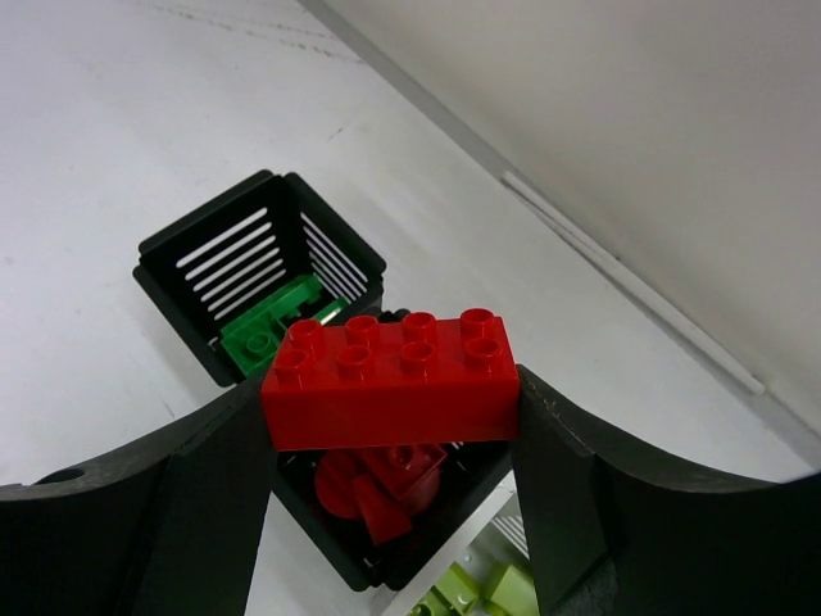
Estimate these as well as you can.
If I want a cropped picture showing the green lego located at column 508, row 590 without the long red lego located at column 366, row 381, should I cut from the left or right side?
left
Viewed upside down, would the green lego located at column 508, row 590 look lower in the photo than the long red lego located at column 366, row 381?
no
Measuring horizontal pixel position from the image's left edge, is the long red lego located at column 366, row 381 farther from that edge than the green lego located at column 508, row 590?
no
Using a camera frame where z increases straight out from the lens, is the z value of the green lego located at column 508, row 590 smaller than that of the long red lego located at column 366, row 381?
no
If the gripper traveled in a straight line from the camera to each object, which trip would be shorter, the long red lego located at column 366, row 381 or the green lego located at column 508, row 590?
the long red lego
